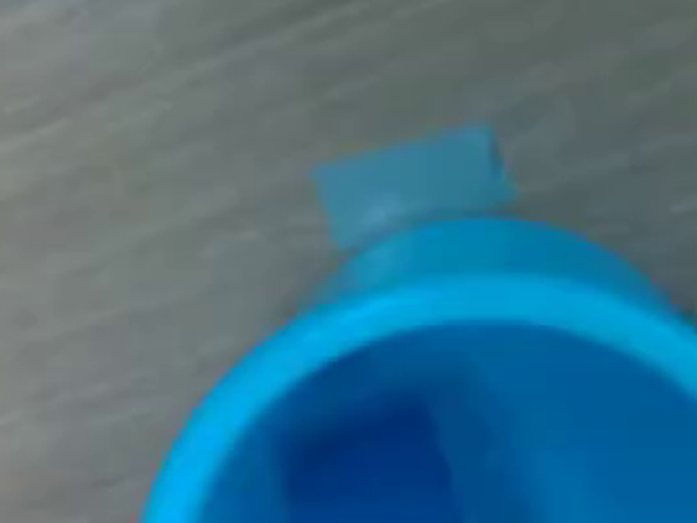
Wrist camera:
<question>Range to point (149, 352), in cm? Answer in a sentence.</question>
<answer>The range from the camera to point (149, 352) is 29.8 cm.</answer>
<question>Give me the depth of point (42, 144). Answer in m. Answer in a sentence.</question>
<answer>From the lens, point (42, 144) is about 0.290 m away.</answer>
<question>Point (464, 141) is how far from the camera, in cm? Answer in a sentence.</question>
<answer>The range from the camera to point (464, 141) is 28.3 cm.</answer>
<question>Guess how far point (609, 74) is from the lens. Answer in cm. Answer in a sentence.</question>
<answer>Point (609, 74) sits 27.8 cm from the camera.</answer>
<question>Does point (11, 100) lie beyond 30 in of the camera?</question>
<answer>no</answer>
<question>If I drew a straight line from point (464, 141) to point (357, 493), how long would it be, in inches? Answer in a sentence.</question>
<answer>The distance separating point (464, 141) and point (357, 493) is roughly 2.5 in.</answer>
